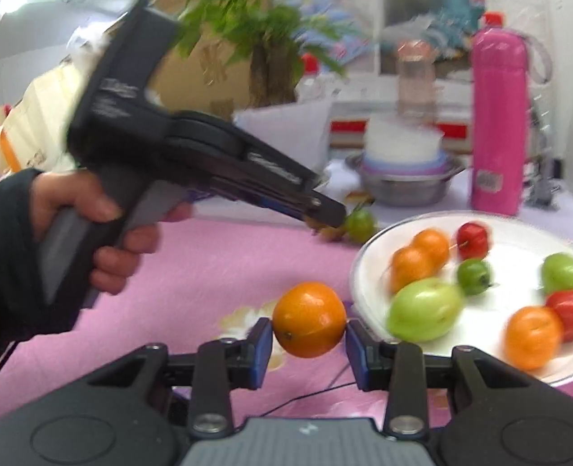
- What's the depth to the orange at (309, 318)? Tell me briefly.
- Looks like 13.2 cm.
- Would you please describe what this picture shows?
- A hand holds a black device over a table with a pink floral cover, where a small round item sits between black gripper fingers near a plate of colourful produce, with bottles and a plant behind.
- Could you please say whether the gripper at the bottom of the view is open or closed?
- It appears partly closed, around a round item.
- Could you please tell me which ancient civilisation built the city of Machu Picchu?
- Machu Picchu was built by the Inca in the fifteenth century.
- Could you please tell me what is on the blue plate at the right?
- The plate is actually white, and it holds several round red, orange and green items that look like fruit or vegetables.
